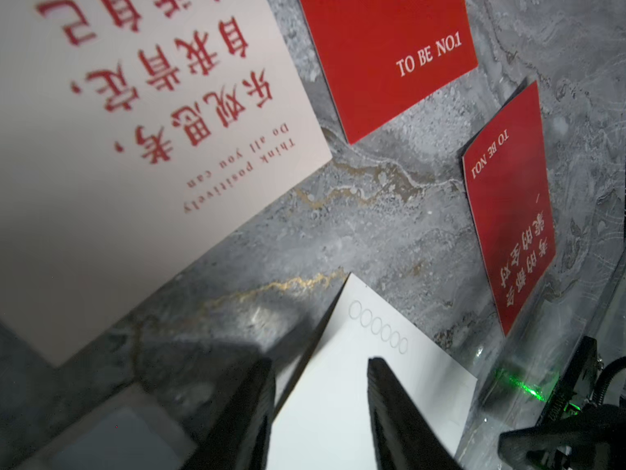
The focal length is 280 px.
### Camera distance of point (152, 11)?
Close to 6.8 cm.

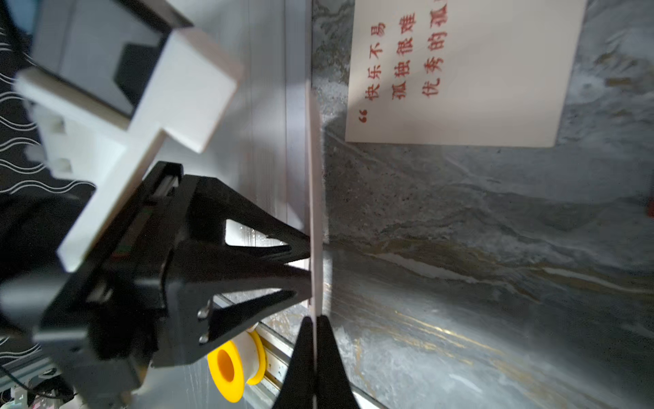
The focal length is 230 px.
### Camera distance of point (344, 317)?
Close to 16.2 cm.

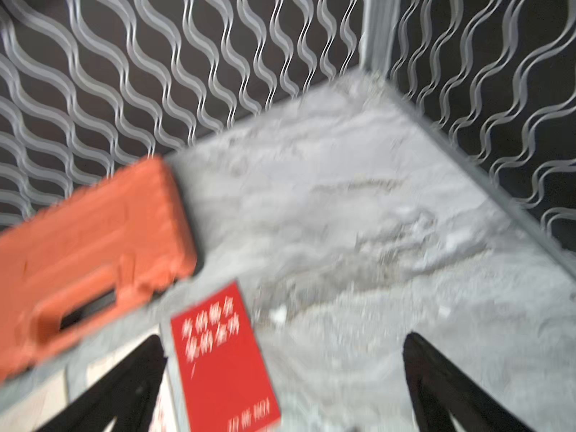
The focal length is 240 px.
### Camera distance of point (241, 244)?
Close to 34.0 cm.

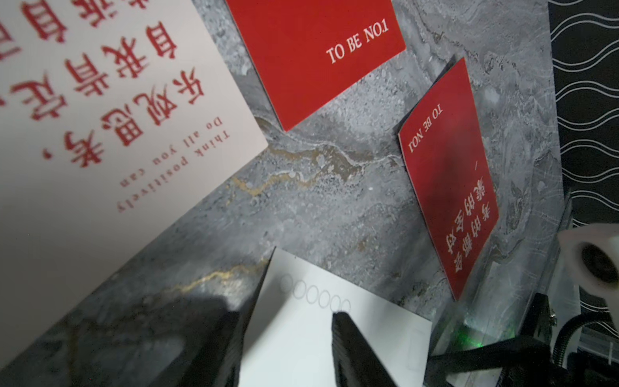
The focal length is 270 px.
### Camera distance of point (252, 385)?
Close to 10.1 cm.

